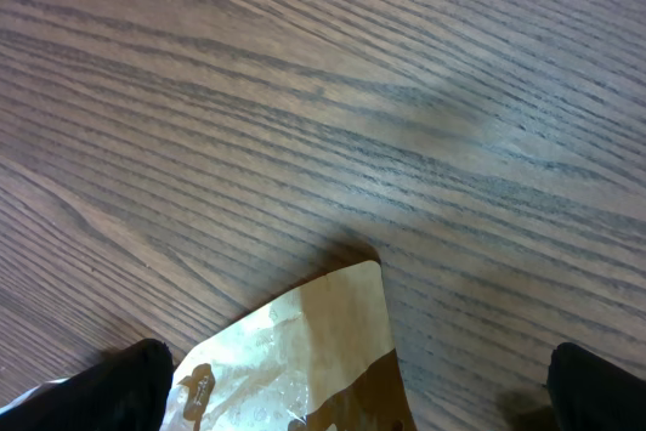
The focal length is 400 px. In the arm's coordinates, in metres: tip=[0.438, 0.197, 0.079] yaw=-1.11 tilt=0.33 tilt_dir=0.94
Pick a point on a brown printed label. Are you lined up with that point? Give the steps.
Brown printed label: pixel (363, 412)
Spot straight below the gripper: (392, 270)
Offset right in the picture ≈ -0.008 m
Offset up in the picture ≈ -0.050 m
Picture right, in the arm's axes = (cos(yaw), sin(yaw)) = (cos(-1.11), sin(-1.11)) = (0.445, -0.896)
Picture up, in the arm's axes = (-sin(yaw), cos(yaw)) = (0.896, 0.445)
Move = offset right · picture right + offset up · picture up = -0.008 · (0.445, -0.896) + (-0.050) · (0.896, 0.445) = (-0.048, -0.015) m
New position = tip + move = (0.438, 0.197) + (-0.048, -0.015) = (0.390, 0.182) m
Distance to move = √((-0.048)² + (-0.015)²) = 0.050 m
Lined up (within 0.02 m)? 0.050 ≥ 0.02, so no
